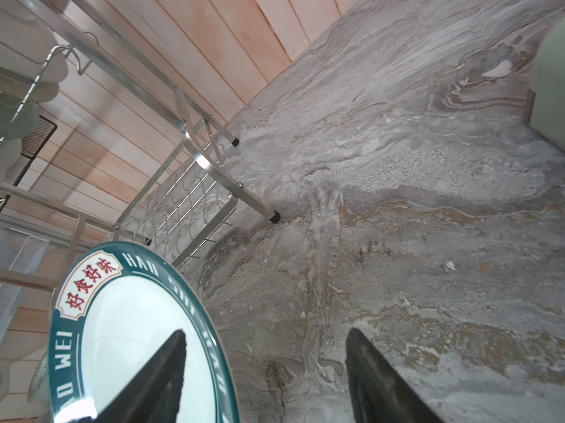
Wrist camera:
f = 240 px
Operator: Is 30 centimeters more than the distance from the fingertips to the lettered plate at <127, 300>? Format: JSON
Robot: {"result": true}
